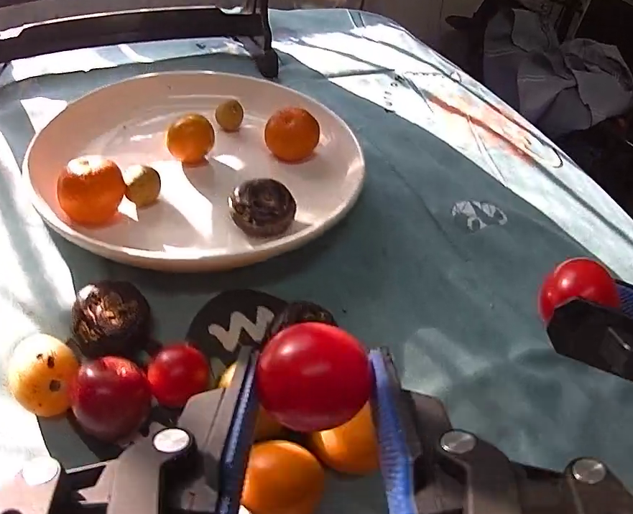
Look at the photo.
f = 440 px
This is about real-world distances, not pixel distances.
* **the point at 390,397 → the point at 35,472 length:** 0.079 m.
* **the point at 107,138 → the point at 20,207 length:** 0.101 m.
* **the point at 77,466 → the point at 276,384 length:** 0.140 m.
* **the point at 107,138 depth estimate:** 0.339 m.
* **the point at 276,384 camera depth:** 0.106 m.
* **depth reading for the point at 77,466:** 0.171 m.
